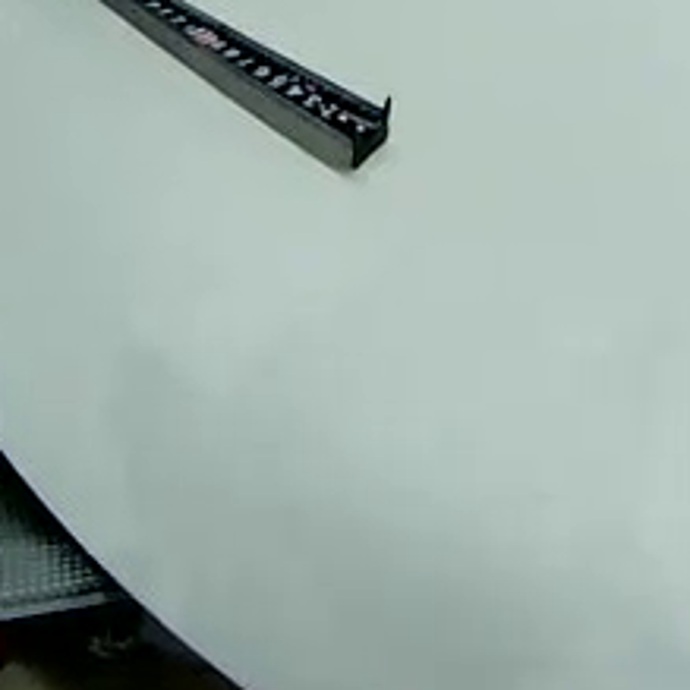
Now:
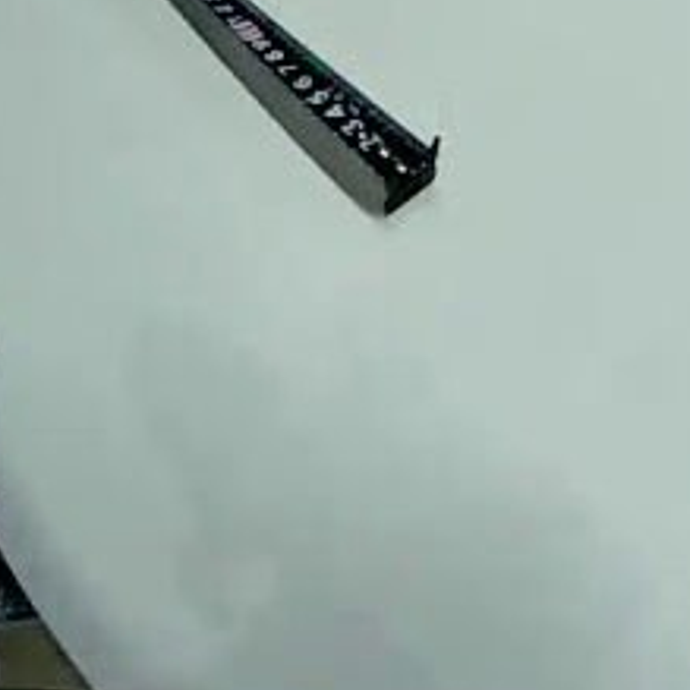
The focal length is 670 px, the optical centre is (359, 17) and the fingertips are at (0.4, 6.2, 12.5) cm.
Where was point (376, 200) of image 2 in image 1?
[343, 159]
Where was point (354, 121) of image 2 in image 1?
[312, 96]
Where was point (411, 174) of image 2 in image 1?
[369, 132]
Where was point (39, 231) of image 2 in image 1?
[38, 224]
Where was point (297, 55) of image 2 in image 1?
[252, 50]
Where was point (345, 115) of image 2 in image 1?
[303, 92]
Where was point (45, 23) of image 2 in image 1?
[10, 48]
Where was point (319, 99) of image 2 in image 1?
[279, 82]
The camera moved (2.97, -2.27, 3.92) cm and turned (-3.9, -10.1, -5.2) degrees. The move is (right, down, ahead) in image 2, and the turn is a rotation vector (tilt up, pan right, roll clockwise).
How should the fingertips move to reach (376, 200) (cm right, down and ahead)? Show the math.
In image 1: (343, 159)
Lens distortion: small
With the camera's turn undone = (343, 159) rotated by (3.9, 10.1, 5.2) degrees = (450, 116)
Parallax in y = 116 − 200 = -84 px
Pixels from centre = 116 − 17 = 99 px
Depth = (focal length × move down − pixels from centre × move ahead) ÷ parallax = (670 × (-2.27) − 99 × 3.92) ÷ (-84) = (-1520.9 − 388.08) ÷ (-84) = -1908.98 ÷ (-84) = 22.7 cm
Right of the camera ≈ 0.6 cm
Down from the camera ≈ 6.4 cm
Offset = (right, down, depth) − fingertips = (0.6, 6.4, 22.7) − (0.4, 6.2, 12.5) = (0.2, 0.2, 10.2) cm
If I closed now, would that point be between the fingertips? no
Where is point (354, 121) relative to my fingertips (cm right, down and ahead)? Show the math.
In image 1: (312, 96)
Lens distortion: small
With the camera's turn undone = (312, 96) rotated by (3.9, 10.1, 5.2) degrees = (425, 51)
Parallax in x = 425 − 354 = 71 px
Pixels from centre = 425 − 359 = 66 px
Depth = (focal length × move right − pixels from centre × move ahead) ÷ parallax = (670 × 2.97 − 66 × 3.92) ÷ 71 = (1989.9 − 258.72) ÷ 71 = 1731.18 ÷ 71 = 24.4 cm
Right of the camera = (x − centre x) × depth ÷ focal length = (354 − 359) × 24.4 ÷ 670 = -0.2 cm
Down from the camera = (y − centre y) × depth ÷ focal length = (121 − 17) × 24.4 ÷ 670 = 3.8 cm
Offset = (right, down, depth) − fingertips = (-0.2, 3.8, 24.4) − (0.4, 6.2, 12.5) = (-0.6, -2.4, 11.9) cm
If I closed now, would that point be between the fingertips? no
